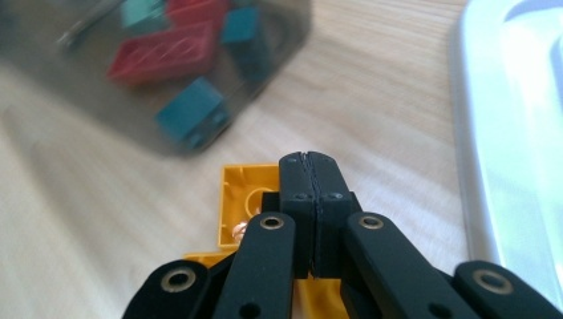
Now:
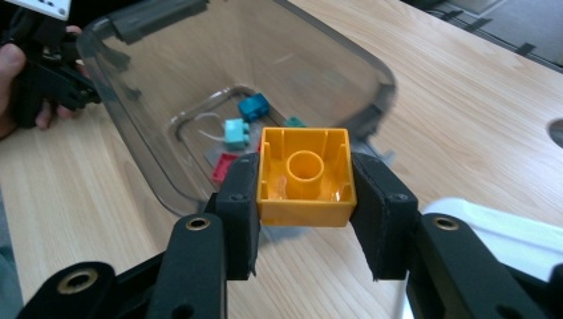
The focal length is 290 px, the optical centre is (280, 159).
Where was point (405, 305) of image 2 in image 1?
[482, 159]
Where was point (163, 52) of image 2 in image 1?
out of view
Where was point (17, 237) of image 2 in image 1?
out of view
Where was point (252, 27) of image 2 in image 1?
out of view
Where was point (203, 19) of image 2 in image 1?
out of view
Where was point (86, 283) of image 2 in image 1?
on the gripper
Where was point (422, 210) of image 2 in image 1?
[463, 10]
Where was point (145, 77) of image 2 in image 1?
out of view
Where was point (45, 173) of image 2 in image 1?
out of view
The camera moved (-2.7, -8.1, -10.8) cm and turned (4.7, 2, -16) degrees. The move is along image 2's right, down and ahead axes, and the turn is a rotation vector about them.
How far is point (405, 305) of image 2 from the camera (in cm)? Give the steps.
In image 1: (482, 159)
Lens distortion: small
Without the rotation = (482, 159) rotated by (-4.7, -2, 16) degrees = (459, 236)
Disparity in y = 236 - 305 = -69 px
Pixels from centre = 236 - 159 = 77 px
Depth = (focal length * move down - pixels from centre * move ahead) / disparity = (290 * (-8.1) - 77 * (-10.8)) / (-69) = (-2349 - (-831.6)) / (-69) = -1517.4 / (-69) = 22.0 cm
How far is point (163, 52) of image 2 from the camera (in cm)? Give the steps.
In image 1: out of view, so can't triangulate
Depth ~ 30.2 cm
